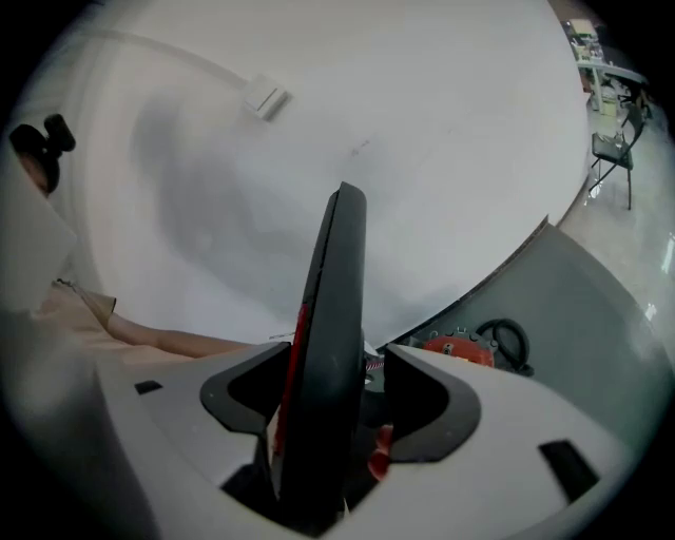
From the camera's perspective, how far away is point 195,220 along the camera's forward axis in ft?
1.374

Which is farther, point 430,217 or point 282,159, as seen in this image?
point 430,217

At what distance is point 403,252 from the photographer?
1.949 ft

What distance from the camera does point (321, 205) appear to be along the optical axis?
0.454 m

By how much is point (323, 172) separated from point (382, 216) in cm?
23.0

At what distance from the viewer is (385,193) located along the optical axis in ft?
1.478

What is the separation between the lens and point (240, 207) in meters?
0.424

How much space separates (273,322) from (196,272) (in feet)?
1.432

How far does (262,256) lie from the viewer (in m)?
0.538

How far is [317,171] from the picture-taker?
0.396 meters

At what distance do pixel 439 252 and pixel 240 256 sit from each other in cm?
78.9

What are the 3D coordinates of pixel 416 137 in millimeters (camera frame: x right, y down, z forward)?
(222, -371, 351)

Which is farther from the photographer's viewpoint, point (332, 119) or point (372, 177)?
point (372, 177)

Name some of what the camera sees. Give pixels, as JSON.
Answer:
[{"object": "black floor nozzle", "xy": [329, 339]}]

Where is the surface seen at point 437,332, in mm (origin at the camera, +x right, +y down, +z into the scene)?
(655, 428, 910)

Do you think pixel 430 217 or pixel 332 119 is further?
pixel 430 217

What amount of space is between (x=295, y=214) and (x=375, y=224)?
0.852ft

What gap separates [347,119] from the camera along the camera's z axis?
0.319 m
